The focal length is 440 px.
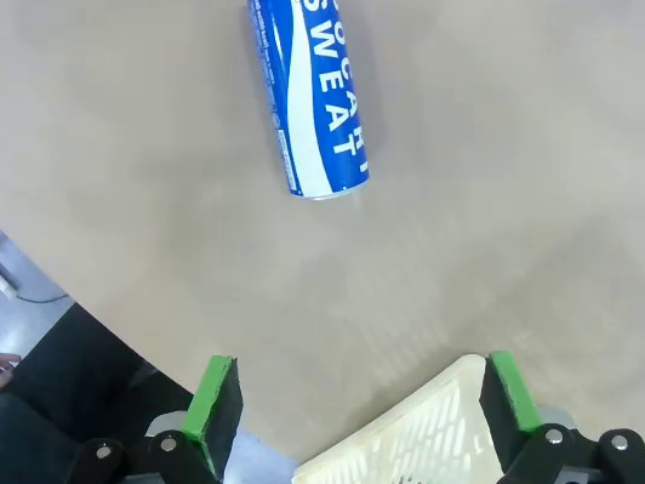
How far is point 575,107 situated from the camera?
25.9 centimetres

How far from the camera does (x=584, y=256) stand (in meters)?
0.302

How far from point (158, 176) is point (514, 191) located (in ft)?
0.859

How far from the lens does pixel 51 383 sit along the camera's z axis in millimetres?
556

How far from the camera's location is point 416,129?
0.281 metres

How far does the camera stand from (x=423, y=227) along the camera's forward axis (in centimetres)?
30.9

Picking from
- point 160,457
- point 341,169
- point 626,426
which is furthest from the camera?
point 626,426

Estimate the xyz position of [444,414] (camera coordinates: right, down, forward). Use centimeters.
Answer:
(9.7, 13.8, 32.5)

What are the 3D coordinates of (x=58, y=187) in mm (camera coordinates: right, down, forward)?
(-227, -47, 330)

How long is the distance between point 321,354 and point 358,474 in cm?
11.8

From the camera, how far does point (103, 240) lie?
1.136 ft

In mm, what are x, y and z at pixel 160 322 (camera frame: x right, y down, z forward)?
(-146, 72, 375)

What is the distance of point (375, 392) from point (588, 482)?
312mm

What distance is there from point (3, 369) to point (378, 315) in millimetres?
597

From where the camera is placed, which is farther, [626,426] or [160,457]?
[626,426]

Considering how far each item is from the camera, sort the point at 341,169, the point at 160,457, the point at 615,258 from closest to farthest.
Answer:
the point at 160,457 → the point at 341,169 → the point at 615,258

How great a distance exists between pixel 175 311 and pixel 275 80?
22.6 cm

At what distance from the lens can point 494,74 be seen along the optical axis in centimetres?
25.9

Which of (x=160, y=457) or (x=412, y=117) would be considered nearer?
(x=160, y=457)

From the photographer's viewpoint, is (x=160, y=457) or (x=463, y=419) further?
(x=463, y=419)

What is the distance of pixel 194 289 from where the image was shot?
355mm

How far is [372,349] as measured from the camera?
0.359 metres

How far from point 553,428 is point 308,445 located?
1.233 feet
